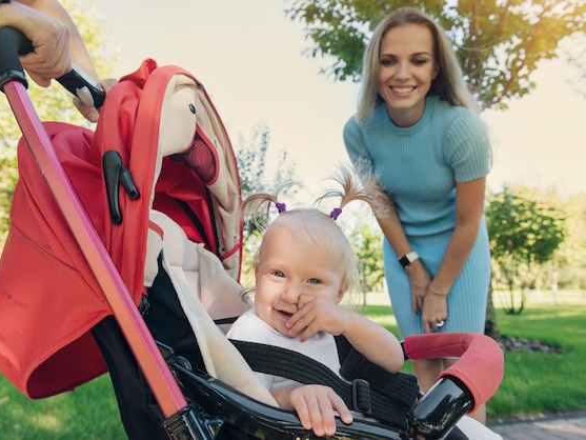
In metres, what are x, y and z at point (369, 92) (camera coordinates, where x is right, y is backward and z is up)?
(0.37, -2.61, 0.61)

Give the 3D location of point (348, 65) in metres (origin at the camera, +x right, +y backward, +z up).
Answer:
(0.67, -6.60, 1.86)

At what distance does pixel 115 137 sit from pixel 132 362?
22.2 inches

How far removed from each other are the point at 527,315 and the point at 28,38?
46.2 ft

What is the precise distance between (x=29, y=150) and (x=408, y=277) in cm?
190

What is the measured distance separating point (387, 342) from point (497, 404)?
3371 millimetres

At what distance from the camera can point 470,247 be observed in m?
2.49

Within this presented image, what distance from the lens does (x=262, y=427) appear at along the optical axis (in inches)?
45.6

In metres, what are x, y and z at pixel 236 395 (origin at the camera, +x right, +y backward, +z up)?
(-0.12, -1.18, -0.38)

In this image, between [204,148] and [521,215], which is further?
[521,215]

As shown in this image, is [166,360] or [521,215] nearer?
[166,360]

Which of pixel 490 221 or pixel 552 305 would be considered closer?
pixel 490 221

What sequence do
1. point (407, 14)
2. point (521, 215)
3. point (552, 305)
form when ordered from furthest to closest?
point (552, 305)
point (521, 215)
point (407, 14)

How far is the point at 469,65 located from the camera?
6386mm

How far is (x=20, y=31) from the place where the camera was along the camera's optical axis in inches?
54.9

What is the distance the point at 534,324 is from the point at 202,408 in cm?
1065

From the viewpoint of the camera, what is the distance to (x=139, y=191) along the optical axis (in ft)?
4.30

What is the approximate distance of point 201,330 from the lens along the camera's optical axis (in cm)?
132

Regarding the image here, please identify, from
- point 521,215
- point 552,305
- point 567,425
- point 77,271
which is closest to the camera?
point 77,271

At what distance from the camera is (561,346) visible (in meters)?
7.36

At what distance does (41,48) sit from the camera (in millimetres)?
1443

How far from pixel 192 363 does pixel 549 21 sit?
6.45m

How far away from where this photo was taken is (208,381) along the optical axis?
1.21 meters
